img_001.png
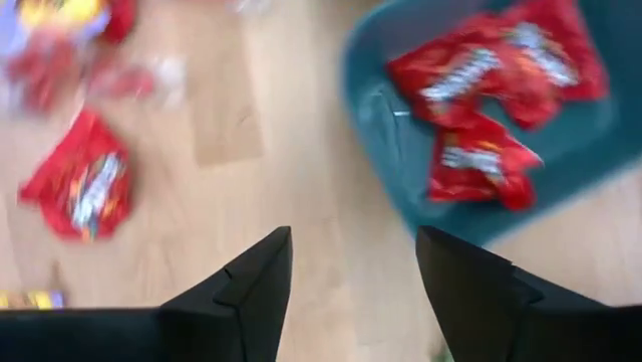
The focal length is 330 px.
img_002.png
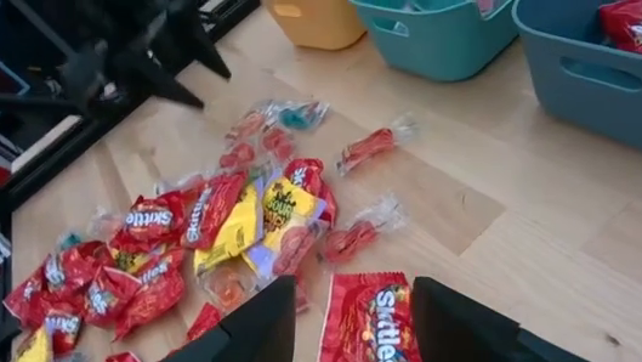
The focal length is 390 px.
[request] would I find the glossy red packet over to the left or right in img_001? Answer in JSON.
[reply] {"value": "right"}
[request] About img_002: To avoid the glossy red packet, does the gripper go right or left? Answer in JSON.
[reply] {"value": "right"}
